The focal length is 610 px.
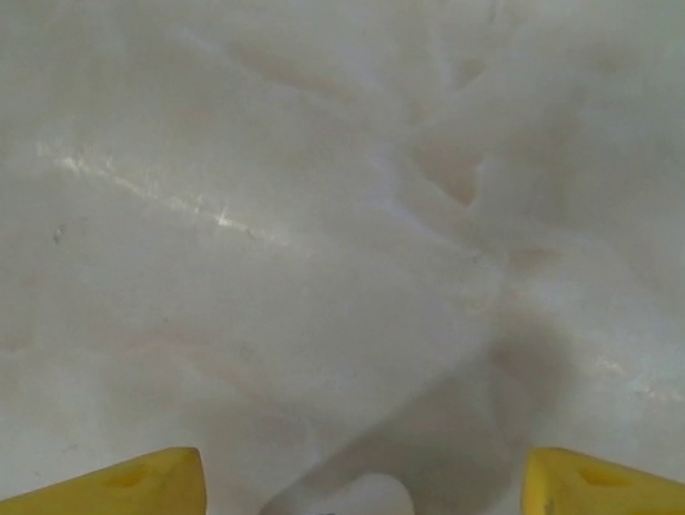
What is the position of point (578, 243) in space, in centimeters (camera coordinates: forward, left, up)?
(10.6, -4.2, 0.2)

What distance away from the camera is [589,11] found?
103mm

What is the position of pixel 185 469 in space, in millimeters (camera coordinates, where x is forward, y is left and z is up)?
(86, 22, -30)

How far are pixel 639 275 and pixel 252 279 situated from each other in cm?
6.9

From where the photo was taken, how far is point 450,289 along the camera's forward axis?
0.354 ft

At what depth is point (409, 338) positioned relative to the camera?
10.9 cm

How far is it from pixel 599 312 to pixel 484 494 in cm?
3.9

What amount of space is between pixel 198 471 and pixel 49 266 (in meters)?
0.049

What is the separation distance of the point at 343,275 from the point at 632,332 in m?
0.053

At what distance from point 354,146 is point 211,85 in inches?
1.09

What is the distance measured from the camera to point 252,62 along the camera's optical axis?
10.7cm

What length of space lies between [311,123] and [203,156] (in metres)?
0.020

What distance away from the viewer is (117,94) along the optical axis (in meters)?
0.109

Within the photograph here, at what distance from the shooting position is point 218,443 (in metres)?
0.112

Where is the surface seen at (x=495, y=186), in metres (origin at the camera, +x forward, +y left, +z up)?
(0.106, -0.027, 0.013)

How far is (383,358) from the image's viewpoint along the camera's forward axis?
10.9cm

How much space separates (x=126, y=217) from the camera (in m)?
0.110

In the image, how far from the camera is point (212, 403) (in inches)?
4.40
